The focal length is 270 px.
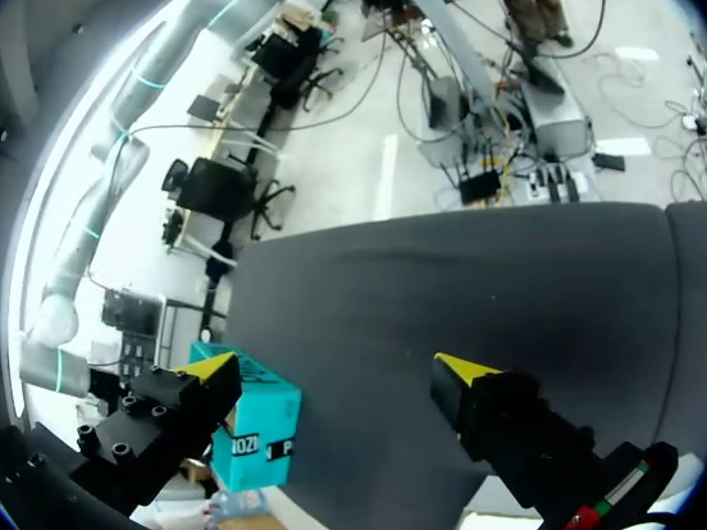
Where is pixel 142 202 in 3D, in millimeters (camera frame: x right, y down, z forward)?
(-2341, -678, 2289)

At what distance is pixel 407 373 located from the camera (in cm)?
41.8

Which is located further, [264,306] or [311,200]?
[311,200]

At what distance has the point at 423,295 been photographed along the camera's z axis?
0.441 m

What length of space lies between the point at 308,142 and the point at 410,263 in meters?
2.409

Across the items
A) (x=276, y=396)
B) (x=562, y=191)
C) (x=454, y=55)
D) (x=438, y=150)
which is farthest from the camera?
(x=438, y=150)

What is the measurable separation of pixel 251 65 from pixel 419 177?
3256mm

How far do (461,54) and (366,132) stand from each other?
52.60 inches

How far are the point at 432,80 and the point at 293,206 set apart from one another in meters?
1.567

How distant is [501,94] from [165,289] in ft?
11.081

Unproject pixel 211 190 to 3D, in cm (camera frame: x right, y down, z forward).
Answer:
(-107.6, -56.9, 180.9)

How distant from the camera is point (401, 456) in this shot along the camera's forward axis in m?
0.369

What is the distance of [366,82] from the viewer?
213.7cm

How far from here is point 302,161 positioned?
242.7cm

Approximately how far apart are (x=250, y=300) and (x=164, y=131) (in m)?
3.013

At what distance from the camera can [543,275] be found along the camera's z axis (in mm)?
314

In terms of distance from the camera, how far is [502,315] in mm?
343

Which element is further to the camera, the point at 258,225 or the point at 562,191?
the point at 258,225

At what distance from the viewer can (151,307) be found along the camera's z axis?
6.832 feet

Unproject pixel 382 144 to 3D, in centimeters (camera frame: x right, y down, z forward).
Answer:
(21.1, -84.7, 176.4)

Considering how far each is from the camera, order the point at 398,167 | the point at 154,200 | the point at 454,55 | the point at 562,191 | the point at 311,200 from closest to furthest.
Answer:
the point at 454,55 < the point at 562,191 < the point at 398,167 < the point at 311,200 < the point at 154,200

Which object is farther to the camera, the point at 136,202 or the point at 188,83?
the point at 188,83

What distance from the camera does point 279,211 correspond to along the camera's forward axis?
2440 mm
